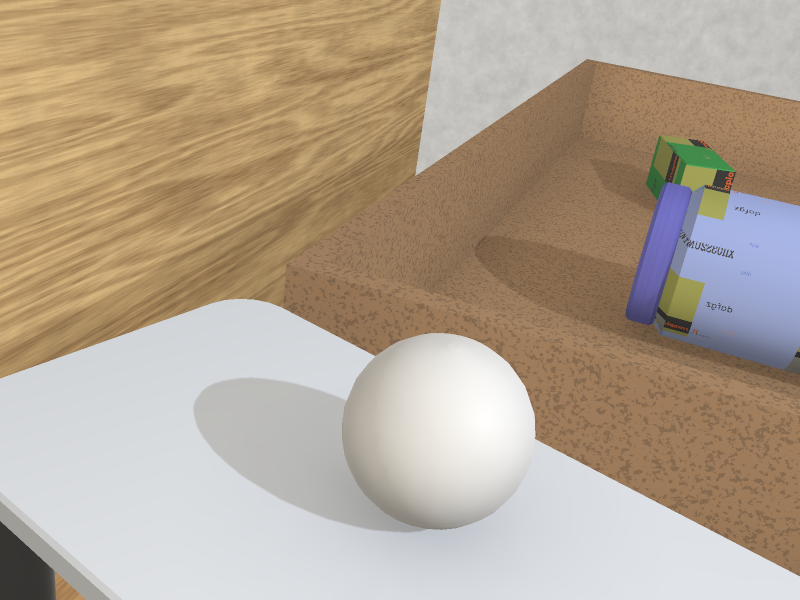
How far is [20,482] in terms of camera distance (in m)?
0.186

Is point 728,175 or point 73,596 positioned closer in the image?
point 73,596

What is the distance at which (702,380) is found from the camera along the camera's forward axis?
26.2cm

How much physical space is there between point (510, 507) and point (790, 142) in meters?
0.677

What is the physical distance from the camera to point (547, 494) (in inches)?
8.18

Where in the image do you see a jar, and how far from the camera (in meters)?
[722, 274], 0.400 meters

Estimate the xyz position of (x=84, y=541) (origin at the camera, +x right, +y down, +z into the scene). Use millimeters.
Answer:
(-65, 49, 173)

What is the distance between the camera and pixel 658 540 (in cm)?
19.8

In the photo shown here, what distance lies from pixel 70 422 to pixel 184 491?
39 millimetres

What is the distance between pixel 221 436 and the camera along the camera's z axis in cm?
21.1

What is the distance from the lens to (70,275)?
507 mm

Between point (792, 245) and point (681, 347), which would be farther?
point (681, 347)

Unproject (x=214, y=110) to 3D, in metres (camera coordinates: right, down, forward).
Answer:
(-0.132, -0.135, 0.604)

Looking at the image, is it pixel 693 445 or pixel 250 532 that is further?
pixel 693 445

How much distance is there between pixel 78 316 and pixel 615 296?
326 millimetres

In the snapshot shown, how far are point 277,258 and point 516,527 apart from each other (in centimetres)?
59.6

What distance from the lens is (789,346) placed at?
0.402m

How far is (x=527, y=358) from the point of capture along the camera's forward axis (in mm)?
277
